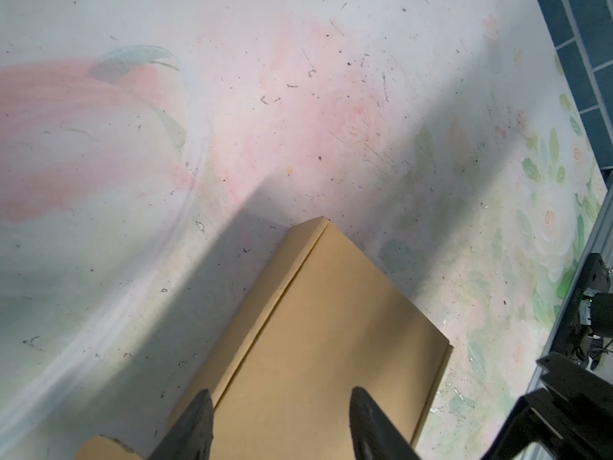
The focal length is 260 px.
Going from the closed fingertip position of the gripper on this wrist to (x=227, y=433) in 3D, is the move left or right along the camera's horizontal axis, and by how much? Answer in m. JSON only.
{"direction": "left", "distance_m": 0.032}

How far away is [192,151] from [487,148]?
36.1 centimetres

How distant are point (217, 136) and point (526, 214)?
1.408ft

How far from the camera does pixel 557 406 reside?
16.2 centimetres

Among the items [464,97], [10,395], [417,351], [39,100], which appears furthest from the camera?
[464,97]

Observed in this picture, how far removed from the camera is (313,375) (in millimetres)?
151

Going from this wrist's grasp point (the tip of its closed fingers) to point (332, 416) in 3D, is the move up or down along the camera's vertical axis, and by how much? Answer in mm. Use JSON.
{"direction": "down", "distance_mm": 52}

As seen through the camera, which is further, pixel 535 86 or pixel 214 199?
pixel 535 86

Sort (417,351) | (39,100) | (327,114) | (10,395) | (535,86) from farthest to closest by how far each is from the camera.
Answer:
1. (535,86)
2. (327,114)
3. (417,351)
4. (39,100)
5. (10,395)

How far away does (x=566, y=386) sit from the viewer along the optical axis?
0.159 metres

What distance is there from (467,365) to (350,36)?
1.154 feet

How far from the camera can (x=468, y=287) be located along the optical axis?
0.320 meters

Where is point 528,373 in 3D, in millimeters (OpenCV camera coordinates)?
(300, 183, 371)

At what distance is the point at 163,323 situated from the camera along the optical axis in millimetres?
158

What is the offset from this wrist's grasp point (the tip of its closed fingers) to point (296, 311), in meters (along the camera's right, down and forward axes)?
(0.003, -0.011, 0.059)

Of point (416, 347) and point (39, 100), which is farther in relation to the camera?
point (416, 347)

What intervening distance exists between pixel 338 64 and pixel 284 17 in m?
0.058

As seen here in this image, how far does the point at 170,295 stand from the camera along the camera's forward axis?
0.528ft

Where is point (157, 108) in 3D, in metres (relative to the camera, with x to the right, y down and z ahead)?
(-0.101, -0.076, 0.168)

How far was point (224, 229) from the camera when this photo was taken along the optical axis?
7.19 inches

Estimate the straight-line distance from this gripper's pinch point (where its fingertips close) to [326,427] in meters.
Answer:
0.086

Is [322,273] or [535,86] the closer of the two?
[322,273]

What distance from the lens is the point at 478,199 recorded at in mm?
342

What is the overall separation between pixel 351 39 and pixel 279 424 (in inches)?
11.81

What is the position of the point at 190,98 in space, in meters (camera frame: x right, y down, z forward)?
(-0.083, -0.086, 0.180)

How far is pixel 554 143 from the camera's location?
1.484 feet

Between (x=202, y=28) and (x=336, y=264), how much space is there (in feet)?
0.607
